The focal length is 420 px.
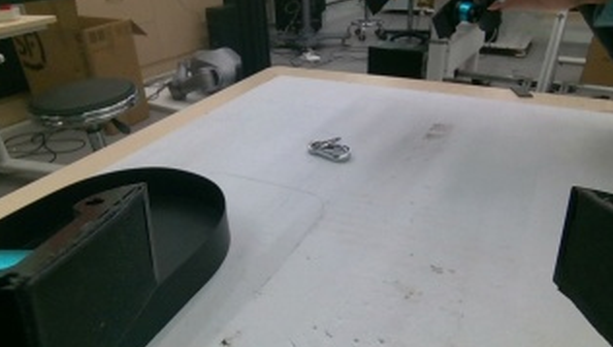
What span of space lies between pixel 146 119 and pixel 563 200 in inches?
88.32

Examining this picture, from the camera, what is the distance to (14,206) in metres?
0.410

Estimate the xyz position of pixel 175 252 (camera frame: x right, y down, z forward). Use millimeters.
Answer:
(-97, 59, 313)

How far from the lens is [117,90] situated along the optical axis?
51.17 inches

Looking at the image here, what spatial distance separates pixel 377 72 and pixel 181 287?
210.6 cm

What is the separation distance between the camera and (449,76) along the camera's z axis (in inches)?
82.84

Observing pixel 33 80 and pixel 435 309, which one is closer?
pixel 435 309

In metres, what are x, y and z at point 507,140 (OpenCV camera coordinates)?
(0.222, -0.036, 0.462)

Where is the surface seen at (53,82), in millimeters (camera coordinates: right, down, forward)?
(-1269, -457, 2120)

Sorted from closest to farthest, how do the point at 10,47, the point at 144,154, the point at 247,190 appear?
the point at 247,190, the point at 144,154, the point at 10,47

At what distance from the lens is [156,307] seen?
24.0 cm

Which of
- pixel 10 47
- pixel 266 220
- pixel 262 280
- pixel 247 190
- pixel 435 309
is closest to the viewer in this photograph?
pixel 435 309

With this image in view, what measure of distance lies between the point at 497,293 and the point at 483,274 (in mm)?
18

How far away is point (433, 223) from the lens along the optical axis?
33.3 centimetres

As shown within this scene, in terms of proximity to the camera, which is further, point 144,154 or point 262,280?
point 144,154

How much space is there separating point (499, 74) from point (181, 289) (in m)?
2.797

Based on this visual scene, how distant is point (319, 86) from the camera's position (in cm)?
65.2

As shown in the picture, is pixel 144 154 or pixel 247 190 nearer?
pixel 247 190

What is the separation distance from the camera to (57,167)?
5.695ft

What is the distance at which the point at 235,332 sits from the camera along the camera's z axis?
0.809ft

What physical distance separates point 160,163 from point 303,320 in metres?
0.261

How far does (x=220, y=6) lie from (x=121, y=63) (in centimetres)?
128.2

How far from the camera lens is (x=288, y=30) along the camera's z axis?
3.746 meters
